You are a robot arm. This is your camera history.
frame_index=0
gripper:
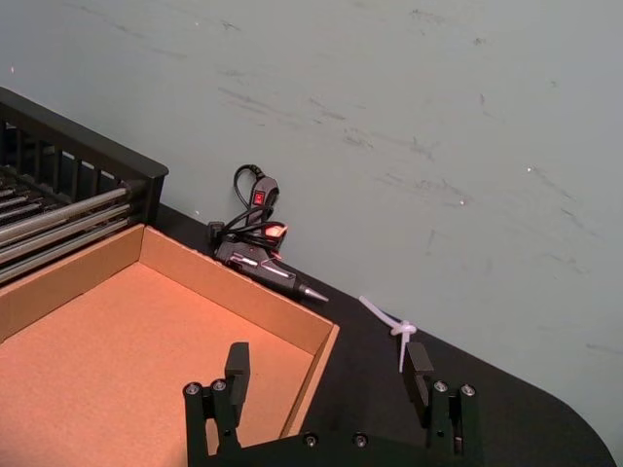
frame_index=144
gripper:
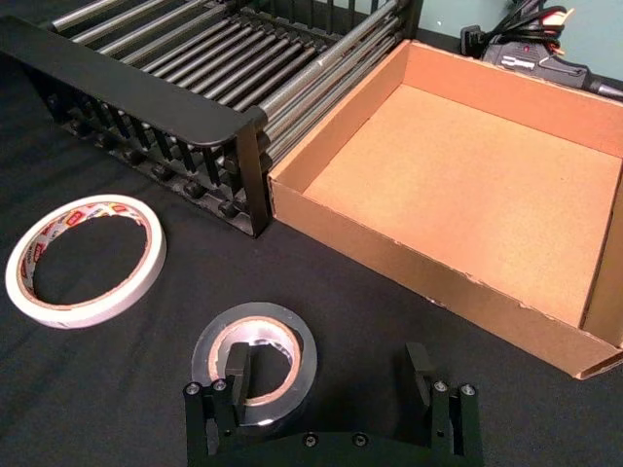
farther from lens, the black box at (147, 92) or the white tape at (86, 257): The white tape.
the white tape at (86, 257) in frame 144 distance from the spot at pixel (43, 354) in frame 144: 6.4 cm.
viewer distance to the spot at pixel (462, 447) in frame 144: 13.9 cm.
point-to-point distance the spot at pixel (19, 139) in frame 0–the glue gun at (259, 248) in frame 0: 25.1 cm.
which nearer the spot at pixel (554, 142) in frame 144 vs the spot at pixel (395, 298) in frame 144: The spot at pixel (395, 298) in frame 144.
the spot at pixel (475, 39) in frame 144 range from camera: 35.8 cm.
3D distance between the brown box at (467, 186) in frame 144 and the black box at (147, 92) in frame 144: 21.8 cm.
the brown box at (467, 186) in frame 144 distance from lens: 27.8 cm.
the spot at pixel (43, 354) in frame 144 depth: 20.6 cm.
